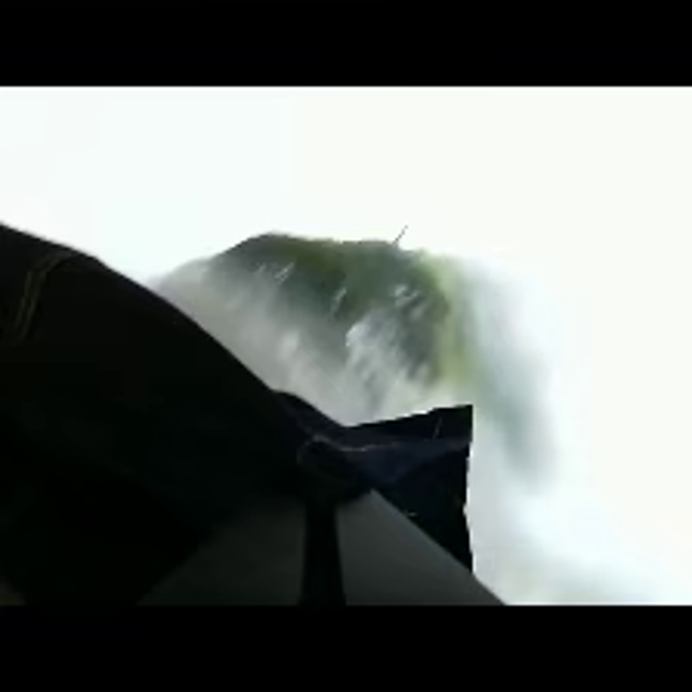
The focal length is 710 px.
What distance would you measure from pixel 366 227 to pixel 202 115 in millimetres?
167

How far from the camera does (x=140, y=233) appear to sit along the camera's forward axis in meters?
0.547

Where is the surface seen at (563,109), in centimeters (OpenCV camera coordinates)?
(16.5, -17.3, 44.6)

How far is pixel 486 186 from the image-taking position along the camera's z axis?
458mm

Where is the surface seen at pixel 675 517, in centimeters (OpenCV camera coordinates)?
(20.8, 7.4, 39.5)

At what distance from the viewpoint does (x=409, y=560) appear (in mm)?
114

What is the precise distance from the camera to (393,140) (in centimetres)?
48.4

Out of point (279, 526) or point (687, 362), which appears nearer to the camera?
point (279, 526)

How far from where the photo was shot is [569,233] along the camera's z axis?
0.438 metres

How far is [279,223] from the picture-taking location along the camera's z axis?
1.664ft

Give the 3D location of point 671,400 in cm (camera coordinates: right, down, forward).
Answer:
(21.3, 0.9, 40.7)

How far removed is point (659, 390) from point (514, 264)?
11.4cm

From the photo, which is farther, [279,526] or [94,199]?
[94,199]

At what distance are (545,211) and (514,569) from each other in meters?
0.221

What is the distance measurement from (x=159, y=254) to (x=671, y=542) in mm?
391

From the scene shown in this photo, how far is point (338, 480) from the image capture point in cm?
15.1

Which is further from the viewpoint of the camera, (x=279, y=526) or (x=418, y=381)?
(x=418, y=381)

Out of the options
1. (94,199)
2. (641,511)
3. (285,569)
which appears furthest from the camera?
(94,199)

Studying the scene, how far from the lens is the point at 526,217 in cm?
44.8

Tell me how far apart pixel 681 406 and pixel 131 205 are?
1.344 ft

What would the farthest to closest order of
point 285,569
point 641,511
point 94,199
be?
point 94,199 > point 641,511 > point 285,569

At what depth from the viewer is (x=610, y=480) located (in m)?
0.410

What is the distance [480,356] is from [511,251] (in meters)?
0.069
